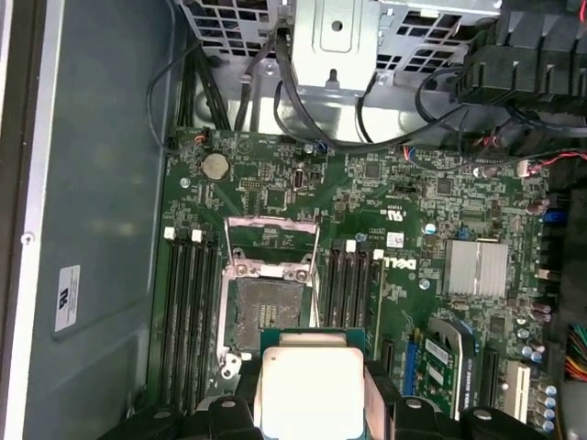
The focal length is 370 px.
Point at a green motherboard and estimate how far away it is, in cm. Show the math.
Position in the image: (394, 245)
Endpoints: (157, 267), (535, 296)
Size in pixels = √((535 - 157)² + (296 - 267)²) = 379 px
Real size ≈ 30.0 cm
Depth = focal length × real size / size in pixels = 370 × 30.0 / 379 = 29.3 cm
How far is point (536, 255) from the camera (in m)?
0.29
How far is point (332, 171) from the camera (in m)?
0.29
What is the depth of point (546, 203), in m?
0.28
